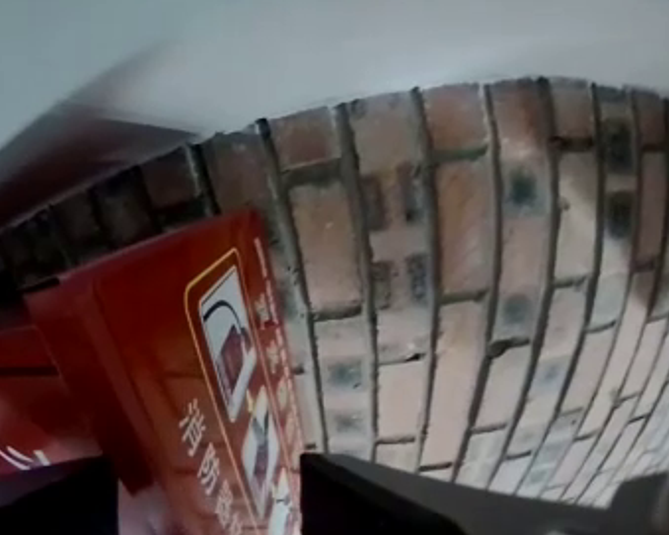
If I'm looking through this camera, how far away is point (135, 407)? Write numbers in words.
Six centimetres
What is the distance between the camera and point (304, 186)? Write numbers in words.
Twenty-four centimetres
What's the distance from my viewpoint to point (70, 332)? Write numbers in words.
Five centimetres
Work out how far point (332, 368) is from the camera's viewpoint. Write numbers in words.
Twenty-nine centimetres
